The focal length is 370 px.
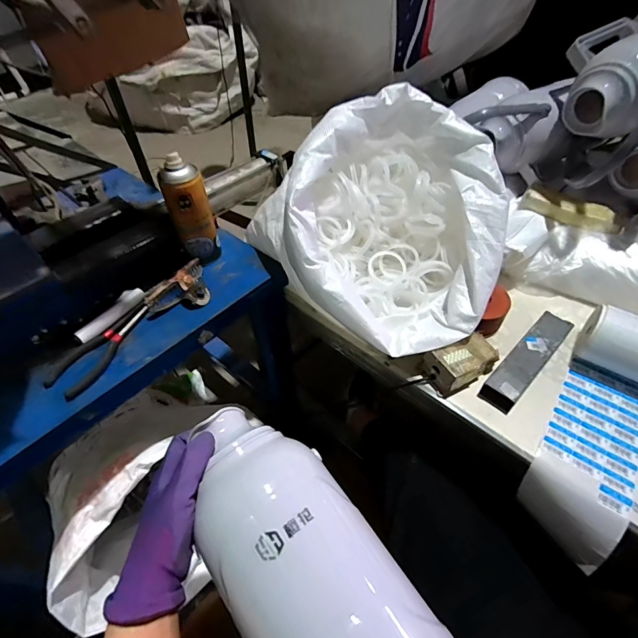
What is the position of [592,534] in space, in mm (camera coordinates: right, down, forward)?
(329, 260, 446)

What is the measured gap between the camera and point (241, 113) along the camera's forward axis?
1.870 meters

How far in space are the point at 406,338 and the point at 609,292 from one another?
389 mm

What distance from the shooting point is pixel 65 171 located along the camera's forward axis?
6.005 feet

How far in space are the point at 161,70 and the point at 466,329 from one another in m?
2.574

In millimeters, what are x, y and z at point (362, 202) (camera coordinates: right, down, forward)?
(69, -185, 591)

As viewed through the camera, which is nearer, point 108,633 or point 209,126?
point 108,633

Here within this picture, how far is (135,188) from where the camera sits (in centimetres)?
87.6

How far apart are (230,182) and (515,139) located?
54.4cm

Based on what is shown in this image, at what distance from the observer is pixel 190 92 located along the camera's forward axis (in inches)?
94.78

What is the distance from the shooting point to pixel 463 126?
56.4 cm

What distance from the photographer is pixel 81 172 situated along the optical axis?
6.062 ft

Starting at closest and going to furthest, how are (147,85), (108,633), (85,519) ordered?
(108,633) → (85,519) → (147,85)

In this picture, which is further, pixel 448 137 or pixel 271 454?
pixel 448 137

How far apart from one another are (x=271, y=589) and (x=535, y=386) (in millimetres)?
452

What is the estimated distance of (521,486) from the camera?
20.11 inches

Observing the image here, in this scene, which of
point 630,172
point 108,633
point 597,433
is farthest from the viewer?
point 630,172

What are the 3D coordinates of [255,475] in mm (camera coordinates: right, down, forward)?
(-65, 158, 375)

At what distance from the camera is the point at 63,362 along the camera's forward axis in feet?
1.718

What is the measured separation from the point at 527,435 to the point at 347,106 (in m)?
0.548

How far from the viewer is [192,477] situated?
0.348 meters

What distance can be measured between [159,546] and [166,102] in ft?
9.155

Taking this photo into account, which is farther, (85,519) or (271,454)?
(85,519)
